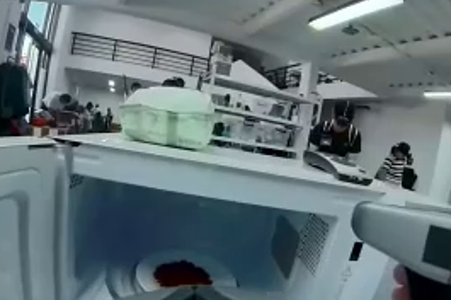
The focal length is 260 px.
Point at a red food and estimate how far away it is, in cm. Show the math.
Location: (179, 273)
Edge pixels: (155, 275), (205, 271)
Size in pixels = sqrt((205 - 155)^2 + (275 - 271)^2) = 50 px
Physical size: about 7.9 cm
Depth = focal length * physical size / size in pixels = 260 * 7.9 / 50 = 41.1 cm
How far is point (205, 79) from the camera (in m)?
3.791
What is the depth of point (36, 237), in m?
0.215
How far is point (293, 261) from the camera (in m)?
0.329
